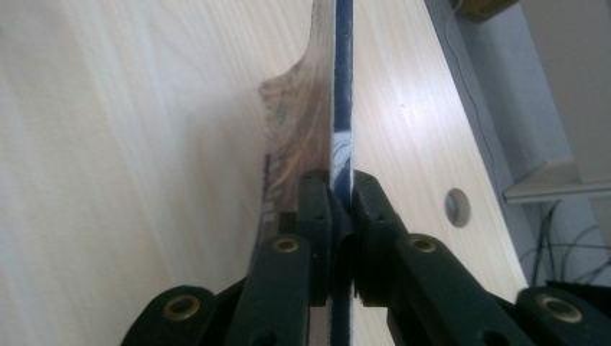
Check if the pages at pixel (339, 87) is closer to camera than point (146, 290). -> yes
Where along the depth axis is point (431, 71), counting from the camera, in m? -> roughly 0.404 meters
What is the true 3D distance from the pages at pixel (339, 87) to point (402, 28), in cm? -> roughly 35.3 centimeters
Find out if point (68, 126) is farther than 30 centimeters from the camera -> no
